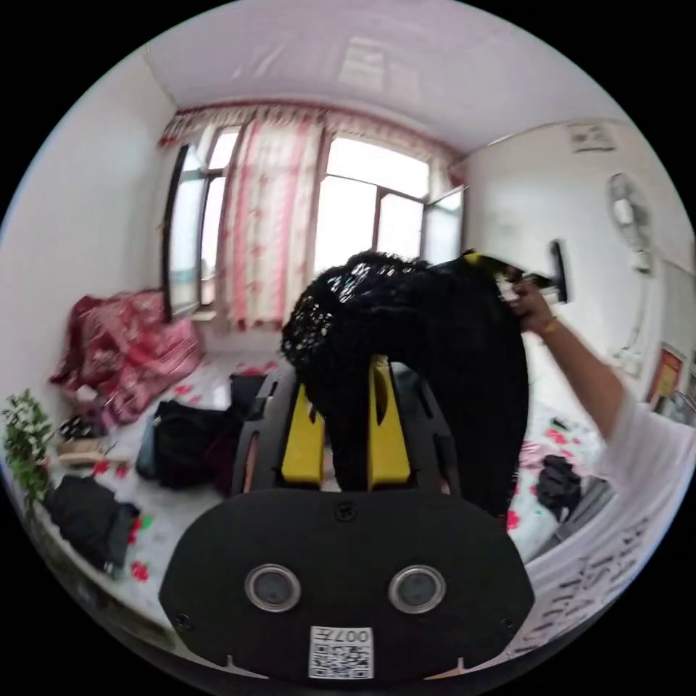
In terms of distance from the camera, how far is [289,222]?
2053mm

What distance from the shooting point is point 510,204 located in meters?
1.645

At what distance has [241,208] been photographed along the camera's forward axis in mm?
1801

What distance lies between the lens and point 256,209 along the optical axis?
1862 mm

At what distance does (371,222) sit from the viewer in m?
2.506

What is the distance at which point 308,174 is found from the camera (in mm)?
1883

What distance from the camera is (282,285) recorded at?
2272 millimetres

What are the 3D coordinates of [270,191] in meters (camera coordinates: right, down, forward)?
(-0.960, -1.887, 1.834)

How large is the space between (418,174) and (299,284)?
256.4cm

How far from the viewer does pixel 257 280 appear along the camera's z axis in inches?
85.18

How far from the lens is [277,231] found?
6.698ft

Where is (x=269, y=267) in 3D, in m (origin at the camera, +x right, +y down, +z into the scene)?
(-0.978, -0.995, 2.158)

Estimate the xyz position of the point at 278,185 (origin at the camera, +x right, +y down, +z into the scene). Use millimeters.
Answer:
(-882, -1969, 1833)
